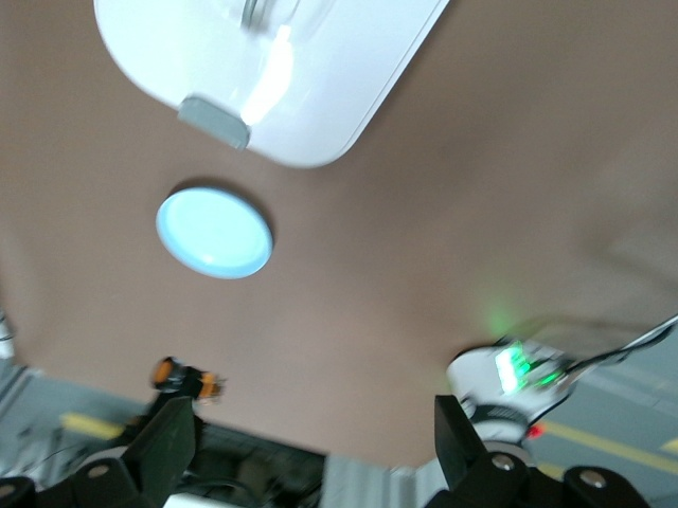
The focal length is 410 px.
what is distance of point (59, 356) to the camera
103.7cm

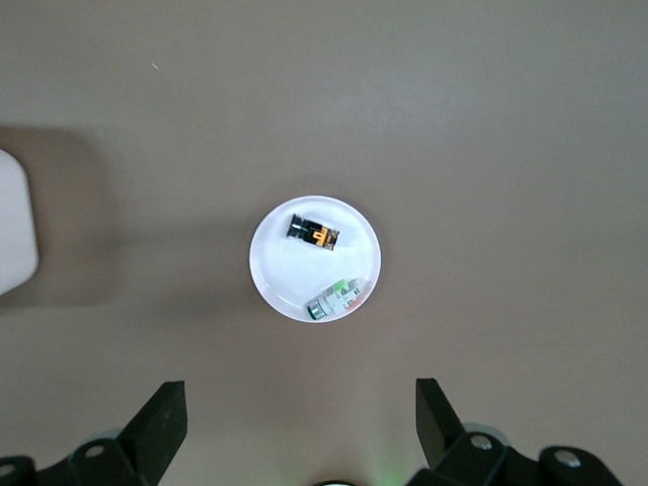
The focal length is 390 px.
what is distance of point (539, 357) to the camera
60.9cm

